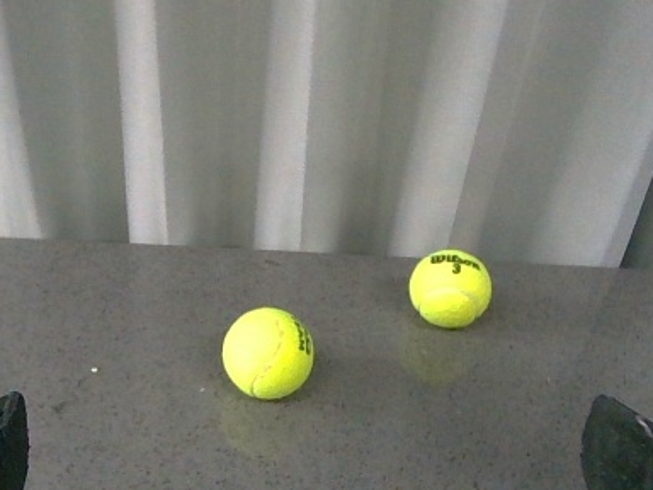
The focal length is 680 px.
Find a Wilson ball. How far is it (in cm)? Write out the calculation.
Location: (451, 279)
Endpoints: (422, 259), (479, 316)
Size in the image = sqrt((479 - 422)**2 + (316 - 259)**2) = 81 px
Physical size ~ 6.8 cm
Depth = focal length * physical size / size in the image = 680 * 6.8 / 81 = 57.1 cm
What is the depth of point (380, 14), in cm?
59.6
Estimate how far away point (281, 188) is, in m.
0.676
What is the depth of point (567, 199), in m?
0.691
